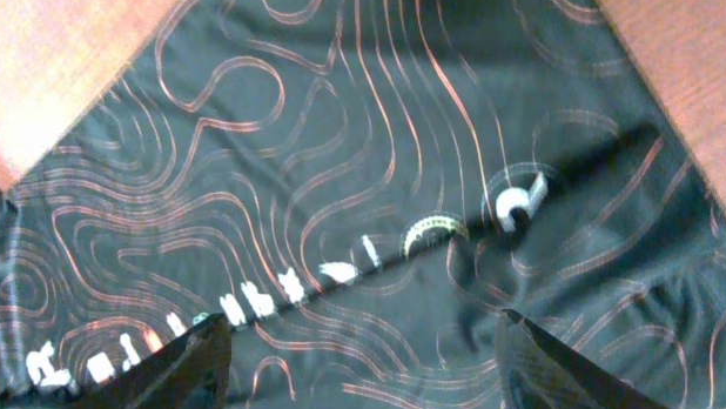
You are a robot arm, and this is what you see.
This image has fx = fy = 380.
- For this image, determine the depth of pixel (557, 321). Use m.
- That's 0.203 meters.
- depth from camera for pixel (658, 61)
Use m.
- The depth is 0.166 meters.
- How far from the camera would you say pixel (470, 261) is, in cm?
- Its depth is about 21.1 centimeters.
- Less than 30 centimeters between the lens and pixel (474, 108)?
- Yes.
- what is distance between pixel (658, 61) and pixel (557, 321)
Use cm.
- Roughly 13.2 centimeters.
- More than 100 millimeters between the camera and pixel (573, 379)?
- No.
